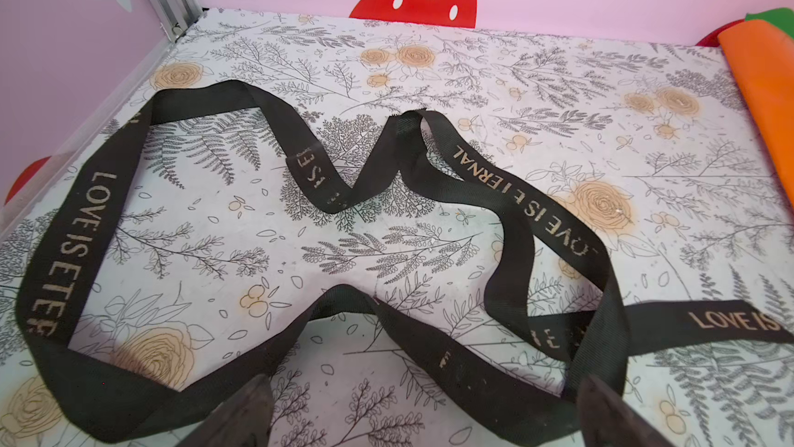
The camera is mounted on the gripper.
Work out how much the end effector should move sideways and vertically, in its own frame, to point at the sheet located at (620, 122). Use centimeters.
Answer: right by 17.3; up by 3.3
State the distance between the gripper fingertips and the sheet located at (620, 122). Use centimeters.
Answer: 27.7
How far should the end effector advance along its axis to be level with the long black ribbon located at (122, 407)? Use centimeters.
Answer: 2.4
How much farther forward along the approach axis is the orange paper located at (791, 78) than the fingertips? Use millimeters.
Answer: 231
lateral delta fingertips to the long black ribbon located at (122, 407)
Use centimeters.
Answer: left by 13.0
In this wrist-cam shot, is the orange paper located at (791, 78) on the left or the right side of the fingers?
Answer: right
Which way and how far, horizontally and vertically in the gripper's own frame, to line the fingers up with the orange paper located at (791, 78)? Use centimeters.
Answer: right by 32.6; up by 6.6
